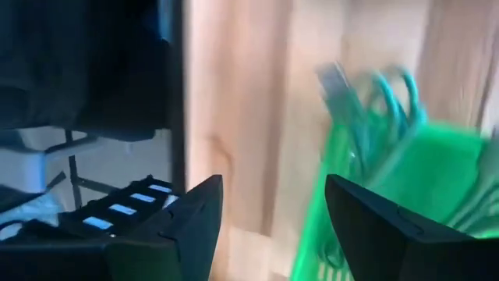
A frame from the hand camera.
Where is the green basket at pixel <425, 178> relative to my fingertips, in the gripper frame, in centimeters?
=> Move 10.8 centimeters to the right, 3.0 centimeters down and 5.8 centimeters forward.
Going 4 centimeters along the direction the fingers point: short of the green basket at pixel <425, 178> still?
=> Yes.
